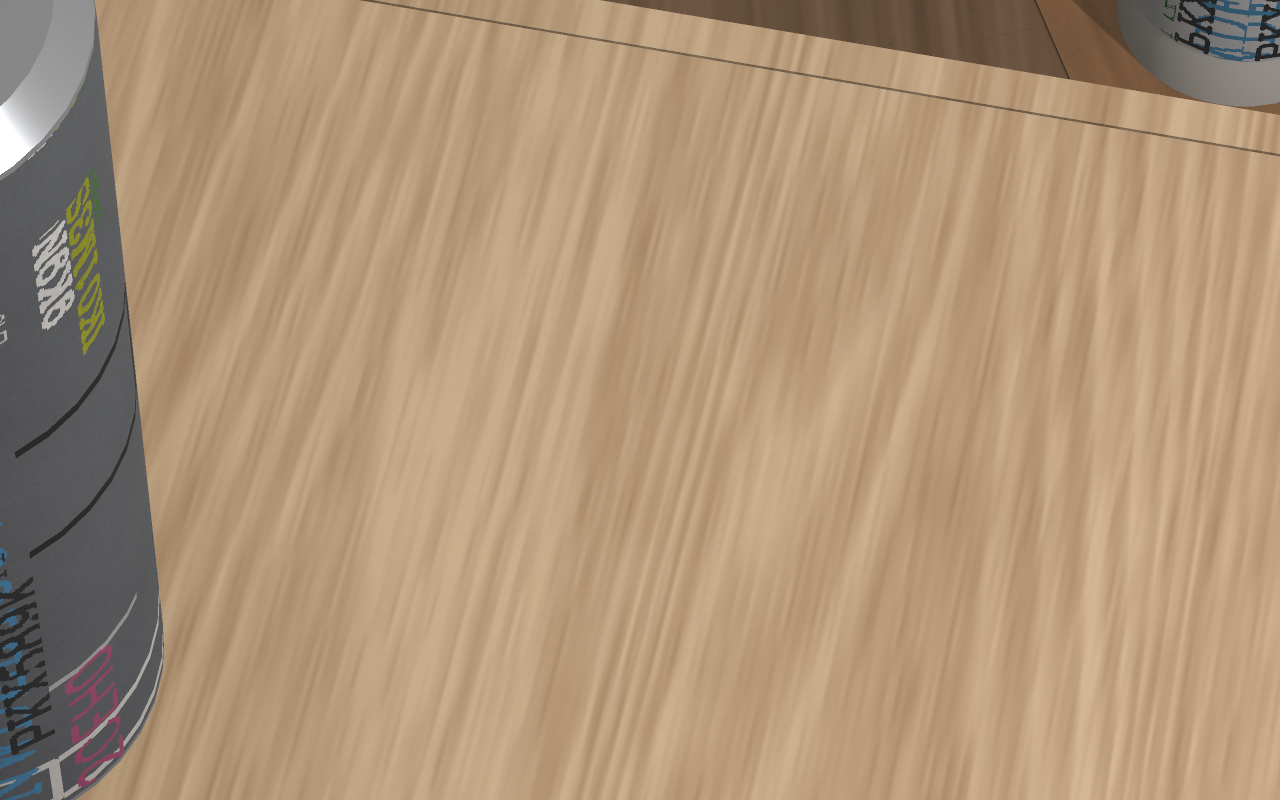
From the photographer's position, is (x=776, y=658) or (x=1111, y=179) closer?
(x=776, y=658)

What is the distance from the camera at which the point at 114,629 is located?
649 millimetres

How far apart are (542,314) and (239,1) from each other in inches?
2.64

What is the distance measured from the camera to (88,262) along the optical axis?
1.946 ft

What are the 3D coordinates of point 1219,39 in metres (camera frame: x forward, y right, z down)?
(1.109, 0.118, -0.073)

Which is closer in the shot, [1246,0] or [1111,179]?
[1111,179]

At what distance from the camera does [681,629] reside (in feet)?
2.256

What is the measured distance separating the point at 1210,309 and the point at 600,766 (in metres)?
0.107

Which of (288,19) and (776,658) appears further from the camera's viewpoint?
(288,19)

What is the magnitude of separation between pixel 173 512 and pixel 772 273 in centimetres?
8.6

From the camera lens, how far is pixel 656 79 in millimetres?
738

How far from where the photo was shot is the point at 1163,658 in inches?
27.02

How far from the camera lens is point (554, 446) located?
703 millimetres

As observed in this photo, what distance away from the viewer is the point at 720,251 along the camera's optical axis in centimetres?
72.2

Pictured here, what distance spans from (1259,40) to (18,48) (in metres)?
0.573

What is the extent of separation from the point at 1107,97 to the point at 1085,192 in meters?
0.016

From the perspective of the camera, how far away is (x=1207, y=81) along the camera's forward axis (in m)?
1.121

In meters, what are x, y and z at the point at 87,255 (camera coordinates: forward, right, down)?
(0.592, -0.060, -0.016)

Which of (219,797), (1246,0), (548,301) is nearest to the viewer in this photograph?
(219,797)

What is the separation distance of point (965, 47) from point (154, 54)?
0.418 metres

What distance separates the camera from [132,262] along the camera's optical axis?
2.360 feet

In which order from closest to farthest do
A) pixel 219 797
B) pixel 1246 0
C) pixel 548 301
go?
pixel 219 797 < pixel 548 301 < pixel 1246 0

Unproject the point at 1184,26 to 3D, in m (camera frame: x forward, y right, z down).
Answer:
(1.110, 0.111, -0.076)
